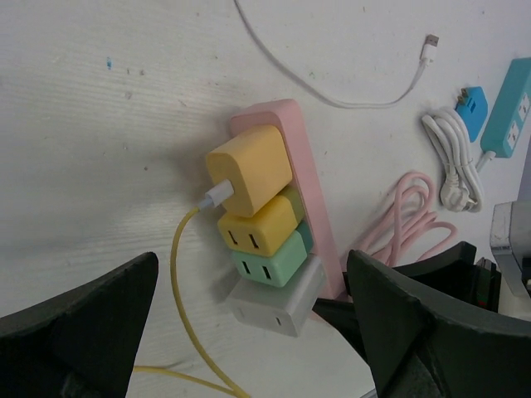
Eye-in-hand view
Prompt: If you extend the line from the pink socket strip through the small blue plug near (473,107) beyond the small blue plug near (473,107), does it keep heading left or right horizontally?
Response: right

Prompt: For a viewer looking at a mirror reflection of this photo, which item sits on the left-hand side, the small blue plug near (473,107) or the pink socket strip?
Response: the small blue plug

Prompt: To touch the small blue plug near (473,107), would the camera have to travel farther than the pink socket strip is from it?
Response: yes

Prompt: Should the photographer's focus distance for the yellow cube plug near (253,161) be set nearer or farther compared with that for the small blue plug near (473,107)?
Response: nearer

